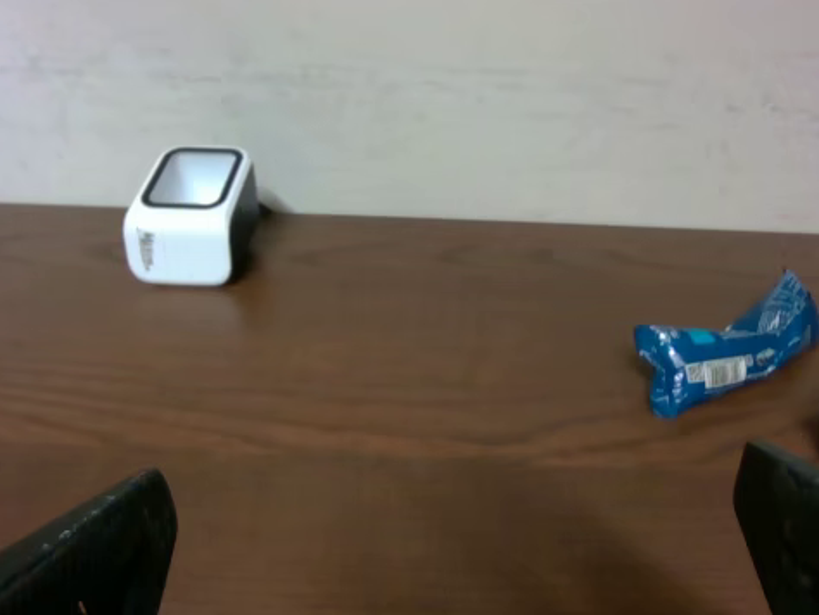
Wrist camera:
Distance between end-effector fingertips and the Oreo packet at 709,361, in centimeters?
Something like 31.7 centimeters.

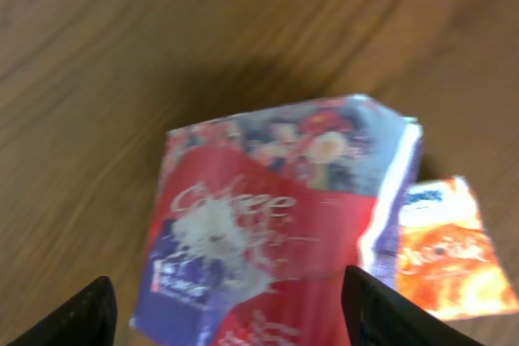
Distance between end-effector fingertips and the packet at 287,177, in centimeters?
Something like 5.9 centimeters.

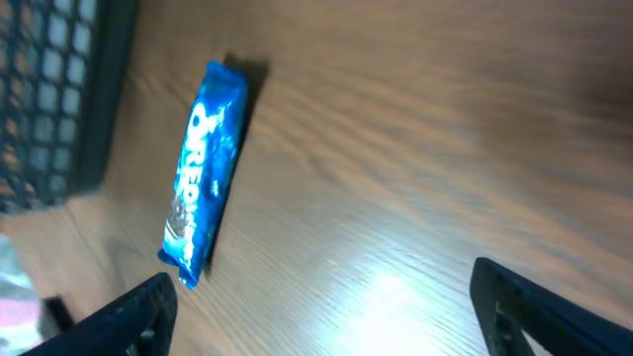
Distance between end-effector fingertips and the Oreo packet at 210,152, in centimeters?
Something like 19.8 centimeters.

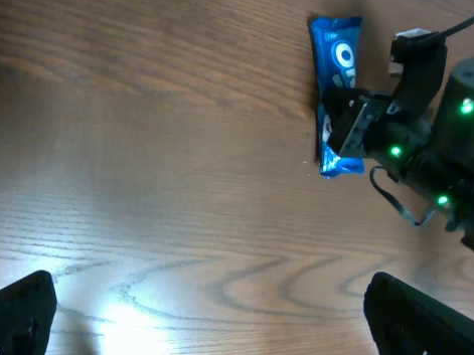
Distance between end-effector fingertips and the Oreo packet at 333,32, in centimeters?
Something like 39.4 centimeters.

